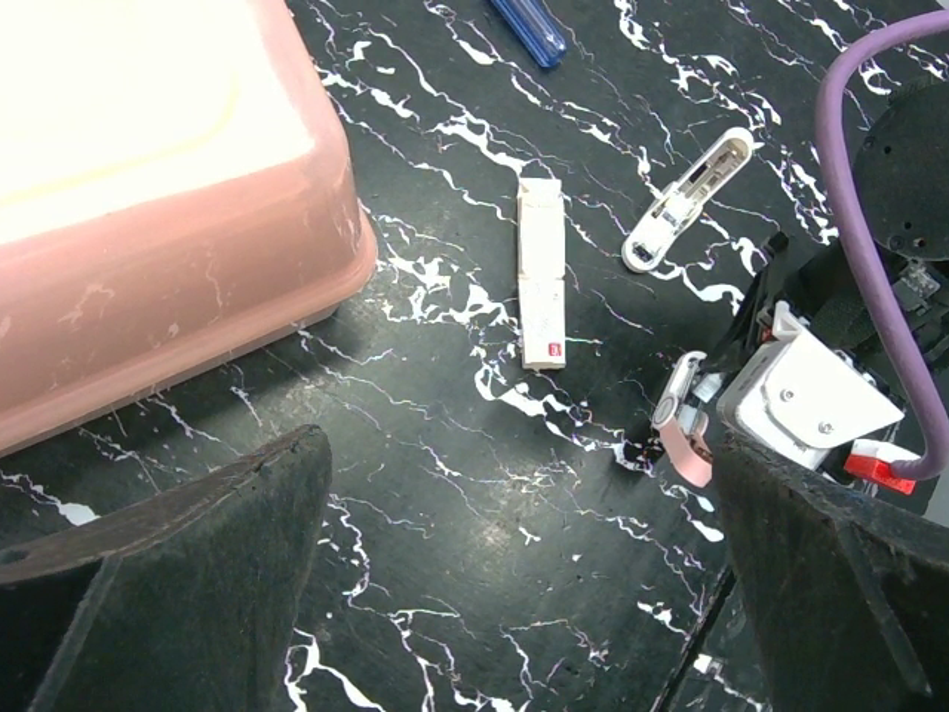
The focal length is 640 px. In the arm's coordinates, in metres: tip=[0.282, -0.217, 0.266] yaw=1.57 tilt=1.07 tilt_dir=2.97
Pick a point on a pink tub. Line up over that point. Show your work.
Pink tub: pixel (141, 230)
Going straight down, the gripper lands at: (397, 457)
Gap right in the picture ≈ -0.095 m
Gap up in the picture ≈ 0.058 m
Picture right, in the arm's axes = (cos(yaw), sin(yaw)) = (cos(1.57), sin(1.57)) = (0.001, 1.000)
Picture up, in the arm's axes = (-sin(yaw), cos(yaw)) = (-1.000, 0.001)
Move = gap right × picture right + gap up × picture up = -0.095 × (0.001, 1.000) + 0.058 × (-1.000, 0.001) = (-0.058, -0.095) m
Target = tip + move = (0.282, -0.217) + (-0.058, -0.095) = (0.224, -0.312) m
Length of the move = √((-0.058)² + (-0.095)²) = 0.111 m
Already lined up (within 0.02 m)? 0.111 ≥ 0.02, so no
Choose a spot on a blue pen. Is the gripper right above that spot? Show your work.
Blue pen: pixel (547, 40)
Going straight down, the gripper lands at: (397, 457)
Gap right in the picture ≈ 0.088 m
Gap up in the picture ≈ 0.283 m
Picture right, in the arm's axes = (cos(yaw), sin(yaw)) = (cos(1.57), sin(1.57)) = (0.001, 1.000)
Picture up, in the arm's axes = (-sin(yaw), cos(yaw)) = (-1.000, 0.001)
Move = gap right × picture right + gap up × picture up = 0.088 × (0.001, 1.000) + 0.283 × (-1.000, 0.001) = (-0.283, 0.088) m
Target = tip + move = (0.282, -0.217) + (-0.283, 0.088) = (-0.001, -0.129) m
Length of the move = √((-0.283)² + 0.088²) = 0.296 m
Lined up (within 0.02 m)? 0.296 ≥ 0.02, so no
